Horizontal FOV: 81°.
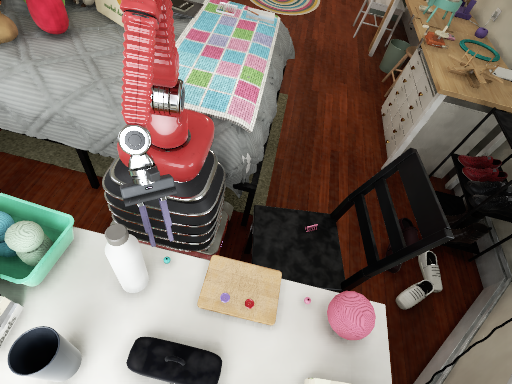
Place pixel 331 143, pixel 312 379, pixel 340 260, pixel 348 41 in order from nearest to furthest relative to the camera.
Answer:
pixel 312 379, pixel 340 260, pixel 331 143, pixel 348 41

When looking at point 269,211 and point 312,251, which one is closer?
point 312,251

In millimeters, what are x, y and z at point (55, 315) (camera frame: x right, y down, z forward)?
(-502, 309, 751)

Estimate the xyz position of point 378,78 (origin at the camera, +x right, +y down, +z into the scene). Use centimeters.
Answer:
(141.0, -130.7, 345.3)

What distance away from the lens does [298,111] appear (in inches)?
110.70

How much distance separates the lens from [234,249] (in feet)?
6.053

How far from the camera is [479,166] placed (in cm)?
193.6

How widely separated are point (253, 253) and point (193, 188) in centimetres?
38.7

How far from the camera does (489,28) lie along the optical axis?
2611 millimetres

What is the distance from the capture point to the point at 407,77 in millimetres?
2592

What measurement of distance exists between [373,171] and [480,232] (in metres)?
0.853

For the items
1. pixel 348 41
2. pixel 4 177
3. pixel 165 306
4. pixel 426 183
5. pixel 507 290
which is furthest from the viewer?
pixel 348 41

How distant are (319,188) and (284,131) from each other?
0.644m

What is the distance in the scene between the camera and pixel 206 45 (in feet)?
5.844

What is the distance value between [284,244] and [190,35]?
4.502ft

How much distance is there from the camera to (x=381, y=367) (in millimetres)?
805

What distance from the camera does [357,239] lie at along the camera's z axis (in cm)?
204.4

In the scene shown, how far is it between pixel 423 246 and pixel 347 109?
7.405 ft

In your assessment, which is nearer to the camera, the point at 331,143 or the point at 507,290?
the point at 507,290

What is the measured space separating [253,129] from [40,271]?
1.057m

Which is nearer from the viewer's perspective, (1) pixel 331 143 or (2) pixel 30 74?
(2) pixel 30 74

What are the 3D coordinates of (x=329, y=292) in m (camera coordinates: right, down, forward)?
(0.223, 0.305, 0.909)

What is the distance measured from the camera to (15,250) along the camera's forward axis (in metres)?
0.724
